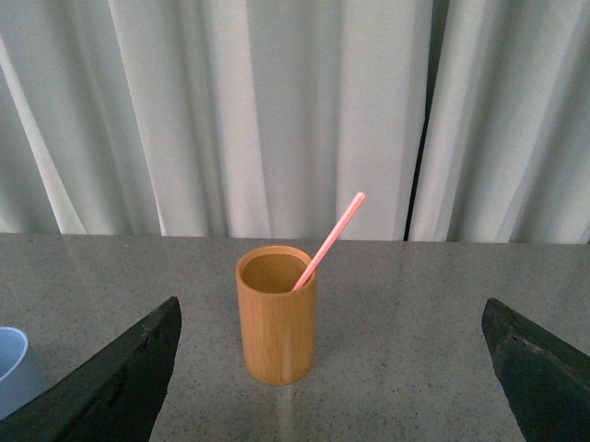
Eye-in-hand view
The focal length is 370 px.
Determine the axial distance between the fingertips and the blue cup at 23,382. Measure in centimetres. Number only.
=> 11.9
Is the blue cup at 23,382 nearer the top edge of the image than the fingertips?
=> no
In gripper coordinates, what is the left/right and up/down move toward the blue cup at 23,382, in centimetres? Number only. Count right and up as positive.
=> [-23.4, -19.5]
